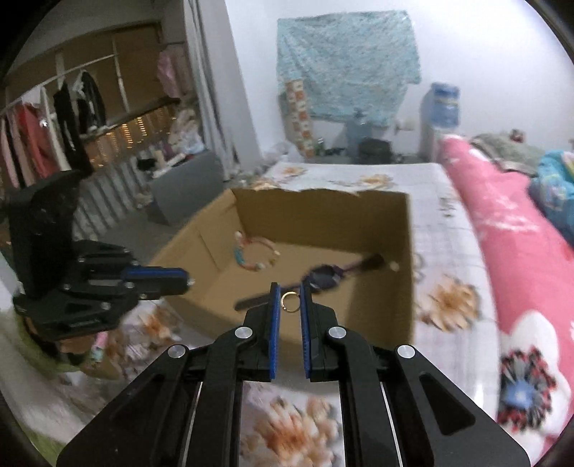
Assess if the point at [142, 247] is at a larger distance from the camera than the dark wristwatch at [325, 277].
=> Yes.
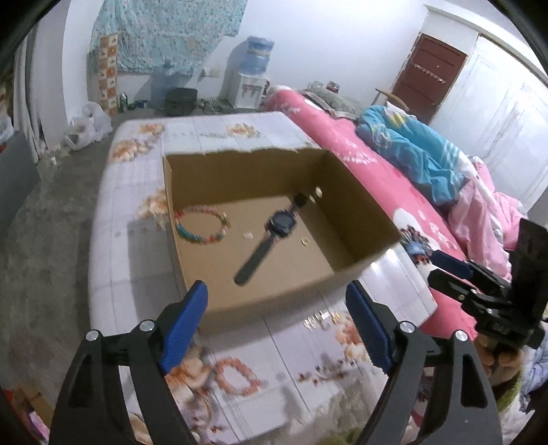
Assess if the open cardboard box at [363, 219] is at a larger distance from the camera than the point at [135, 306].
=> Yes.
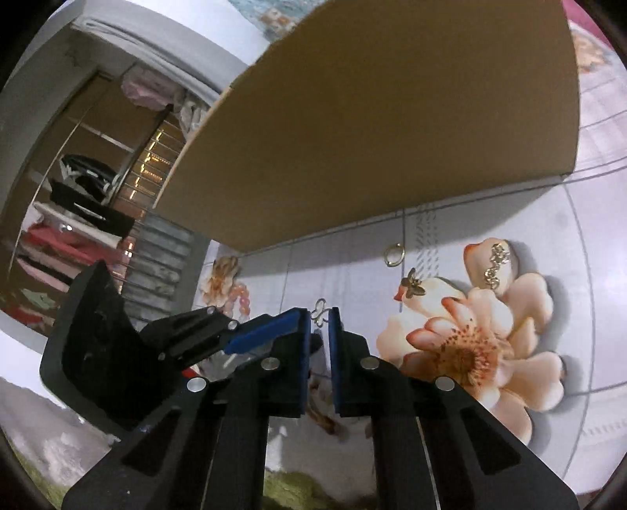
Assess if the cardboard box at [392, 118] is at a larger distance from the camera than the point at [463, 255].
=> No.
